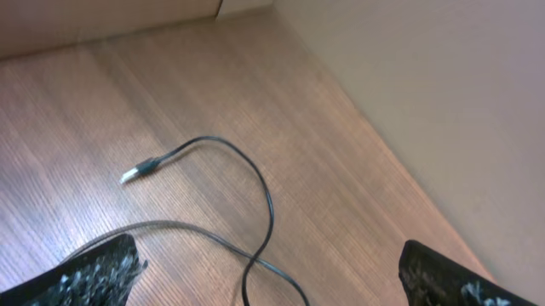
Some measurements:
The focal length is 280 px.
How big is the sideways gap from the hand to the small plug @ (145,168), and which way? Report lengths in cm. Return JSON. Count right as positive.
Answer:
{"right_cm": -11.5}
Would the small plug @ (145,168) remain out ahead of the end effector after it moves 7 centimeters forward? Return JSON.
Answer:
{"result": true}
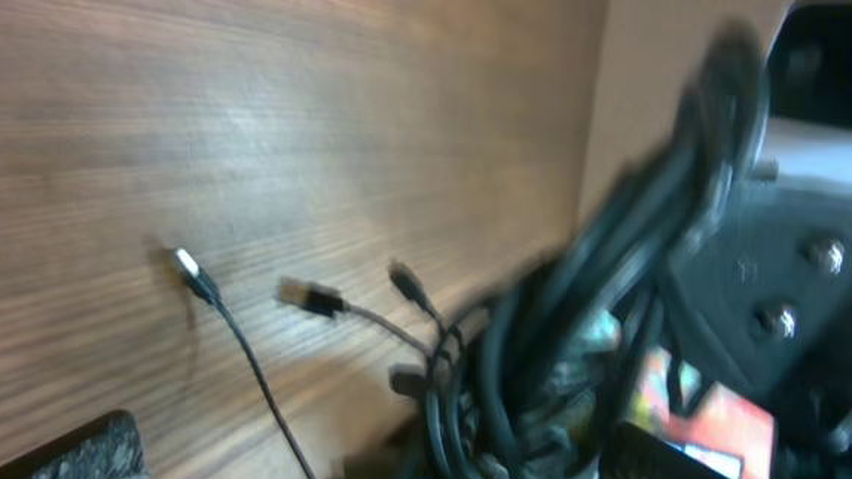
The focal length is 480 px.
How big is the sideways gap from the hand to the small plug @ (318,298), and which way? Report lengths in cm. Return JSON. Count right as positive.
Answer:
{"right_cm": -4.0}
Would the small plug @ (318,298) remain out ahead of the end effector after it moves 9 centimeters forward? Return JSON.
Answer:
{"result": true}
